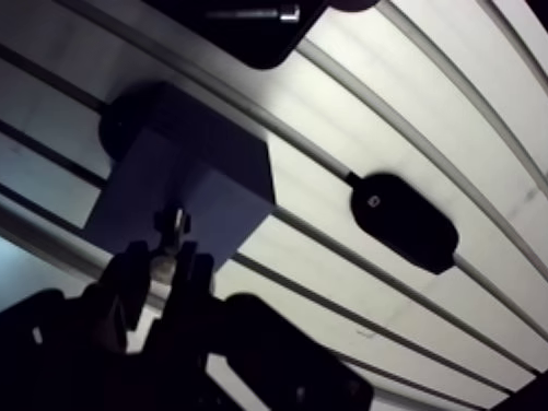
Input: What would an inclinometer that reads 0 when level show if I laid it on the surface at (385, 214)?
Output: 23°
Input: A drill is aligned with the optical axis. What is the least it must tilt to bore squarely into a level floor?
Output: 34°
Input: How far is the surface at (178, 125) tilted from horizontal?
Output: 90°
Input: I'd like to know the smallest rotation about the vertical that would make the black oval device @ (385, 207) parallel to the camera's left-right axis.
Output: 30°
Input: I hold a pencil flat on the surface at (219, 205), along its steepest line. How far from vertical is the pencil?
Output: 88°
